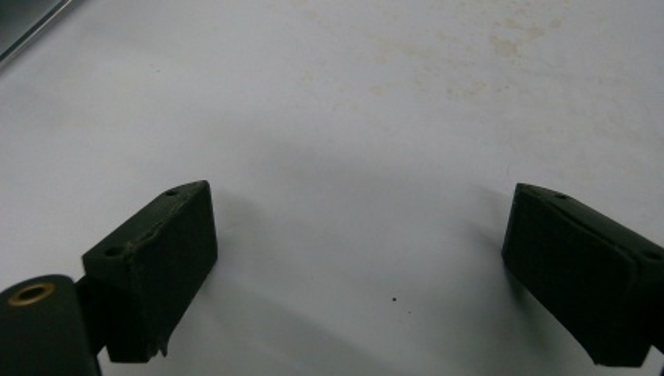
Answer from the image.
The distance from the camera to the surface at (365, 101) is 5.5 inches.
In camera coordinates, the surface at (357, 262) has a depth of 4.5 inches.
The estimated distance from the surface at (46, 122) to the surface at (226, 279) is 4.0 inches.
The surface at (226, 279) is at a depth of 4.4 inches.
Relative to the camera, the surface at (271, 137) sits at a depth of 5.2 inches.
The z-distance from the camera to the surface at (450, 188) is 4.9 inches.
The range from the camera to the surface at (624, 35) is 6.1 inches.
